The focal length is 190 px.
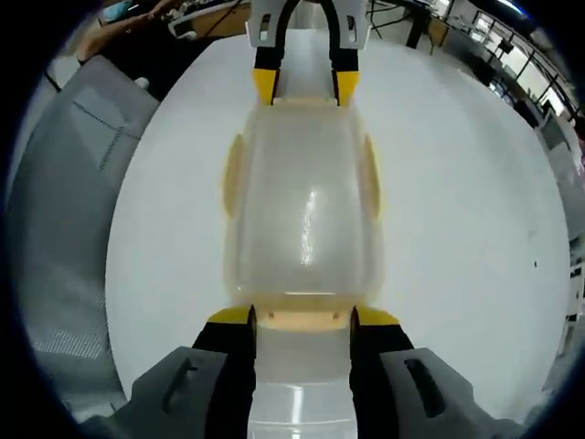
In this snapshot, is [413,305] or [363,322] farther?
[413,305]

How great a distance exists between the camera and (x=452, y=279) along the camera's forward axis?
0.407 feet

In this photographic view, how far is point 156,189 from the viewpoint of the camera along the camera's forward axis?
151mm

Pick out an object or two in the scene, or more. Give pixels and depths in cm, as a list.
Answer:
- container [302, 210]: 13.6 cm

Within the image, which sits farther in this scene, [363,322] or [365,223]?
[365,223]

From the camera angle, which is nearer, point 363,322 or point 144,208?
point 363,322

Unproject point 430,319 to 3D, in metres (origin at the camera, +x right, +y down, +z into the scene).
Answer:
(0.107, 0.079, 0.116)

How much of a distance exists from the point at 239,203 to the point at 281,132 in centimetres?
7.5

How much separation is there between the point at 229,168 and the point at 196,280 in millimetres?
95

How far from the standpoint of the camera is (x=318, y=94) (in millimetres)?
180

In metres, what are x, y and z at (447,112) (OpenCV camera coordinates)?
(0.212, -0.157, 0.182)

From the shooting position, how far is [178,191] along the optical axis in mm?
149

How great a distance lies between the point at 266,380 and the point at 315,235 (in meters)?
0.117

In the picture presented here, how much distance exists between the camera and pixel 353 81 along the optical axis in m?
0.130

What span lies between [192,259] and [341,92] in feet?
0.619

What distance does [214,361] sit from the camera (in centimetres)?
5.2

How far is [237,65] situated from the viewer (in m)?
0.209

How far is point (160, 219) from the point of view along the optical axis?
5.60 inches
